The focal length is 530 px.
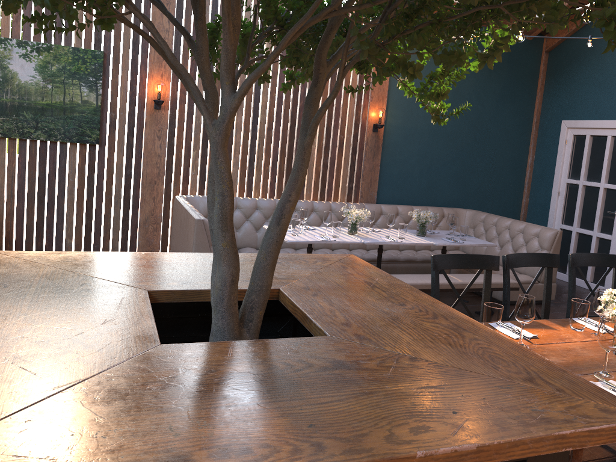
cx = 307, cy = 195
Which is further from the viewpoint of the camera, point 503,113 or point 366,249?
point 503,113

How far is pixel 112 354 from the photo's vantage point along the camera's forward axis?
141cm

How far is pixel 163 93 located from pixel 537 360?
198 inches

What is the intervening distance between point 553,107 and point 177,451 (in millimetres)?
7835

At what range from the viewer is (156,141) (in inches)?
236

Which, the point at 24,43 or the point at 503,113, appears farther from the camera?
the point at 503,113

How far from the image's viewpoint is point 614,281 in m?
3.65

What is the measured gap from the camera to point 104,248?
19.5ft

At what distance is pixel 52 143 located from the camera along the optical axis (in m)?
5.63

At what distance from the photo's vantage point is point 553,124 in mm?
7627

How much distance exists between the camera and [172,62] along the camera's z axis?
5.16ft

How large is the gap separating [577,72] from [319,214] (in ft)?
13.4

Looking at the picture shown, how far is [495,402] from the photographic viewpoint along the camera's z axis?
1329mm

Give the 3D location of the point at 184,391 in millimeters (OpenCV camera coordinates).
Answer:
(-288, 458, 1238)

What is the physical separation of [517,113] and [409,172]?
1961 mm

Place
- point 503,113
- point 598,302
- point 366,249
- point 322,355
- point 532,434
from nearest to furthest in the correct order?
point 532,434 < point 322,355 < point 598,302 < point 366,249 < point 503,113

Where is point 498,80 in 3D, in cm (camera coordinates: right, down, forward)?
(273, -164, 760)

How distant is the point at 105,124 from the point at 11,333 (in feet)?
15.3

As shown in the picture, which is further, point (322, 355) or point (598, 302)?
point (598, 302)

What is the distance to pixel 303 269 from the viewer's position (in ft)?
8.26

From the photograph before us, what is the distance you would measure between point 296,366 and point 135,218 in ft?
16.4

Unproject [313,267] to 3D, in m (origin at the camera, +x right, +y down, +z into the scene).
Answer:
(0.03, 0.35, 2.57)

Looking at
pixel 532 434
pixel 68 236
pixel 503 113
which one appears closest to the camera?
pixel 532 434
